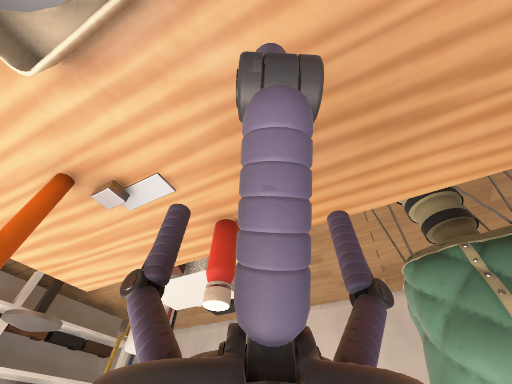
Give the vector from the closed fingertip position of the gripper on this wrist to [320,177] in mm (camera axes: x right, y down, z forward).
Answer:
(62, -6, 105)

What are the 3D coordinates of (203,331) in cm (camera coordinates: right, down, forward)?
(-67.6, 179.7, 302.0)

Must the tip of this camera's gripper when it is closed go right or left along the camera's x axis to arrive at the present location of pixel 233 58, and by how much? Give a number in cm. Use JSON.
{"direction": "left", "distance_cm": 1.9}

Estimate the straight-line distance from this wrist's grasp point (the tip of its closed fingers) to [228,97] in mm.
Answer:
87

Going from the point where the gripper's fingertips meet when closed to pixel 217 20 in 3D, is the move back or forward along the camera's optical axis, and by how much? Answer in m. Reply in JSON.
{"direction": "forward", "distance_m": 0.018}

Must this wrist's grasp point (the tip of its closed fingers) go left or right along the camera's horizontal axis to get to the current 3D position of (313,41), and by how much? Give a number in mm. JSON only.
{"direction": "right", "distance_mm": 35}

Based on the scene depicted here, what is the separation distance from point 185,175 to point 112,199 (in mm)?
81

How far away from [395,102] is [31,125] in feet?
0.994

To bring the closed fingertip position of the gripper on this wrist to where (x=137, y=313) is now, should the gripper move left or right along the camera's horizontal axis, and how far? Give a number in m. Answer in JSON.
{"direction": "left", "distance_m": 0.052}

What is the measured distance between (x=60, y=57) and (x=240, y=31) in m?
0.117

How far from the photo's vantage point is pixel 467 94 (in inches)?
6.99

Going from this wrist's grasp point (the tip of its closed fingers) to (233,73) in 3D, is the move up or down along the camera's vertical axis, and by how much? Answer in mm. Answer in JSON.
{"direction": "up", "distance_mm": 78}

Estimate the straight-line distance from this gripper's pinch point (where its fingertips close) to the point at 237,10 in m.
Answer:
0.106

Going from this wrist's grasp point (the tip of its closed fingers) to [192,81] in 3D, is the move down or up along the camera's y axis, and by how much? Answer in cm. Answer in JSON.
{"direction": "up", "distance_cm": 7.4}

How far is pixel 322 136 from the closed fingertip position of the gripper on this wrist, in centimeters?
10.0

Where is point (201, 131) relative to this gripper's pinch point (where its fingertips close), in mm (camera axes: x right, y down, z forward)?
(-50, -44, 72)

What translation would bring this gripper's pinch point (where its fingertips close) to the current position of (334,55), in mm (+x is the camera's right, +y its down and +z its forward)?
(51, -86, 31)

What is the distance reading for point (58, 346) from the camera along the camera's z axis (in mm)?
2237

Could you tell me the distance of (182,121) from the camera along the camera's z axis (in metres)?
0.197

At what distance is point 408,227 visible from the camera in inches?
64.05
